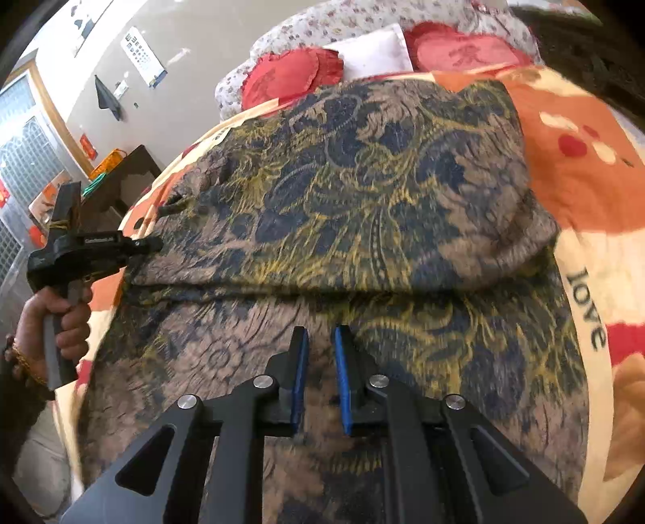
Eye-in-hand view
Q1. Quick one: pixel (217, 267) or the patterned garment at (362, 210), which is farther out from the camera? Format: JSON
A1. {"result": "pixel (217, 267)"}

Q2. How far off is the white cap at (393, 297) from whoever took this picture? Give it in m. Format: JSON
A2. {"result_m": null}

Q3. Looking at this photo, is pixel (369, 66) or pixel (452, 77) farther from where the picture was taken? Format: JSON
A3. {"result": "pixel (369, 66)"}

